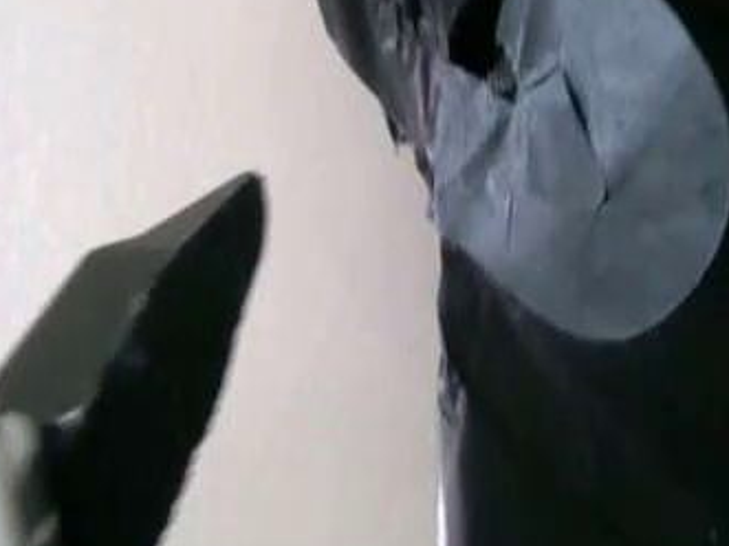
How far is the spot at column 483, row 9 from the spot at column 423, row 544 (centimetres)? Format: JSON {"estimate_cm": 19.6}
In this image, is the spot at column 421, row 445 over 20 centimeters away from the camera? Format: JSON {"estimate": true}
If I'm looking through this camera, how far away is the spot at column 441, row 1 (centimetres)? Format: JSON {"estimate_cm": 14.2}
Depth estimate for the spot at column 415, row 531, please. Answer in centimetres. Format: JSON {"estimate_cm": 29.4}
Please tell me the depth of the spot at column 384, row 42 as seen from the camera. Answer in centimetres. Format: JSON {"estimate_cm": 16.4}
